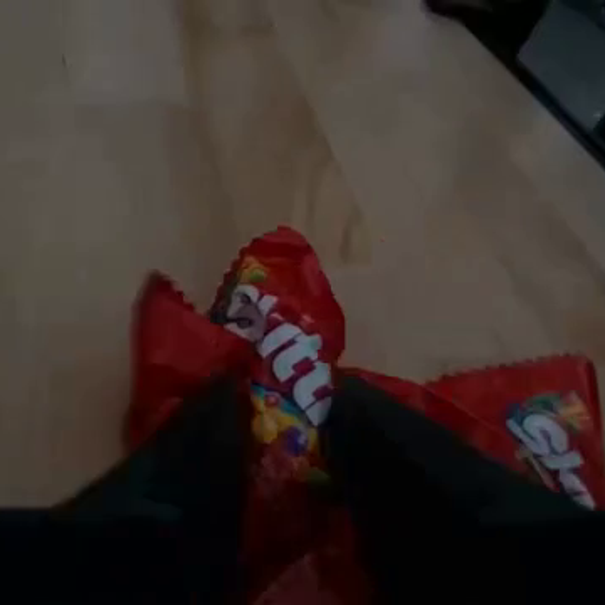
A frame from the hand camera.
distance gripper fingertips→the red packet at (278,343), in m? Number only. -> 0.013
